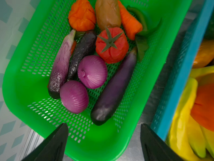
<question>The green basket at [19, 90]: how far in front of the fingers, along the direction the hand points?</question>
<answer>9.6cm.</answer>
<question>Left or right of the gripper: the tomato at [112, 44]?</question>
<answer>Right.</answer>
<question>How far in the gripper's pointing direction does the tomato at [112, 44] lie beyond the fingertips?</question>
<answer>13.3cm.</answer>
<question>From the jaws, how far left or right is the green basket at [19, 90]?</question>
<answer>Left by 17.4cm.</answer>
